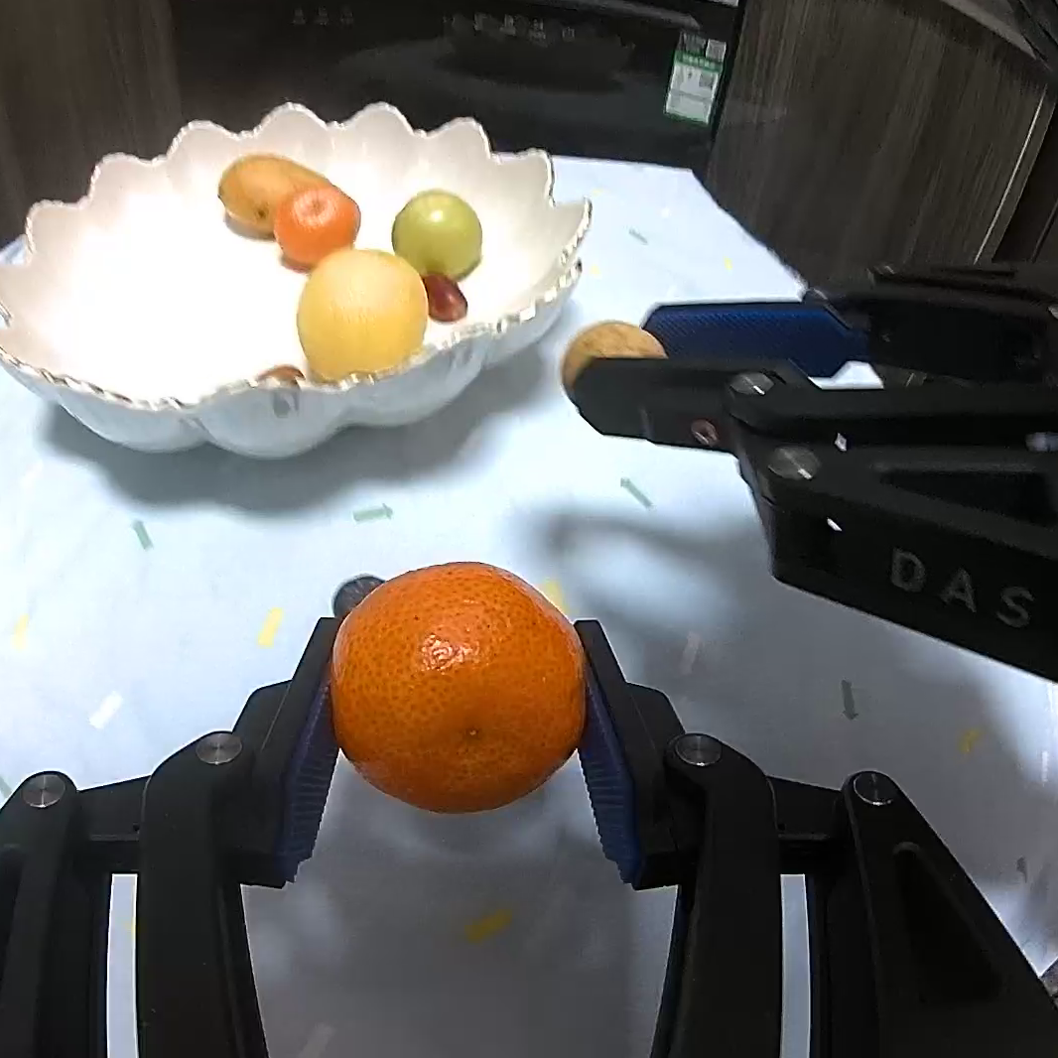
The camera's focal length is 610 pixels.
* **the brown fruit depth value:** 14 cm
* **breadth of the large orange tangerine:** 4 cm
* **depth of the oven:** 46 cm
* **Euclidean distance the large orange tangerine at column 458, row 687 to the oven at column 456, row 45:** 58 cm
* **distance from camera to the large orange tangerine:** 8 cm
